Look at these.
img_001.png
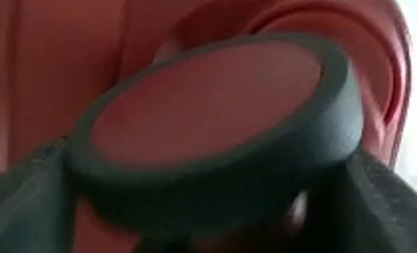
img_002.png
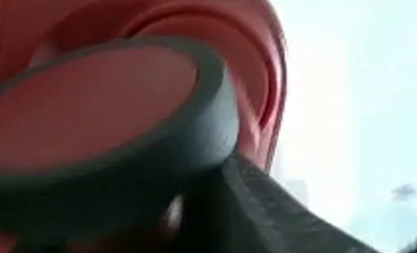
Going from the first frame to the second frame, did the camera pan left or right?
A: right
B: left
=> A: right
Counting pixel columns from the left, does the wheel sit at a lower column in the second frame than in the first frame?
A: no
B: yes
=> B: yes
